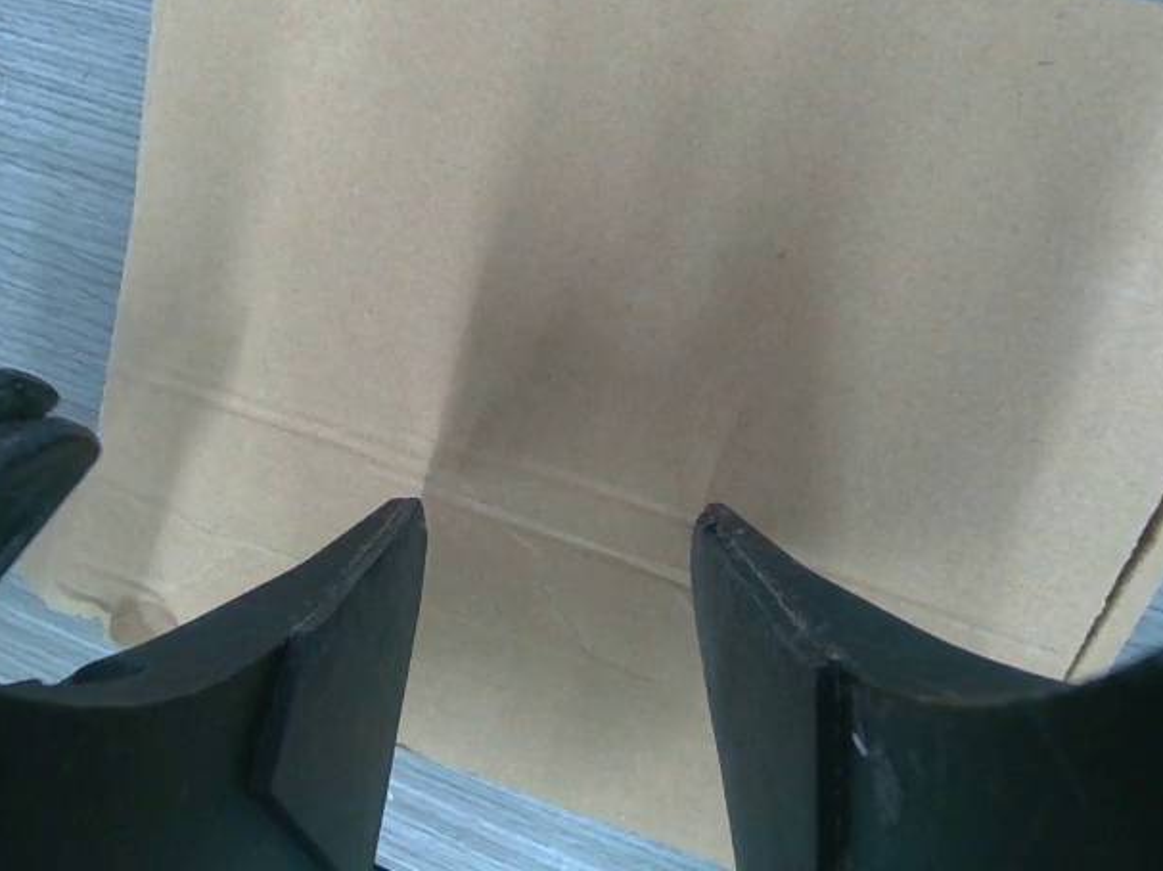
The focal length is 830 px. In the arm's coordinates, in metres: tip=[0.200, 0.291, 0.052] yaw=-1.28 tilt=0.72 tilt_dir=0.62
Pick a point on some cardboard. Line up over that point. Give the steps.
Cardboard: pixel (834, 240)
Spot straight below the gripper: (568, 504)
Offset right in the image ≈ 0.046 m
Offset up in the image ≈ 0.050 m
Image right, in the arm's axes = (cos(yaw), sin(yaw)) = (cos(-1.28), sin(-1.28)) = (0.287, -0.958)
Image up, in the arm's axes = (-sin(yaw), cos(yaw)) = (0.958, 0.287)
Move = offset right · image right + offset up · image up = 0.046 · (0.287, -0.958) + 0.050 · (0.958, 0.287) = (0.061, -0.030) m
New position = tip + move = (0.200, 0.291) + (0.061, -0.030) = (0.261, 0.261) m
Length of the move = √(0.061² + (-0.030)²) = 0.068 m
Lined up already (within 0.02 m)? 0.068 ≥ 0.02, so no
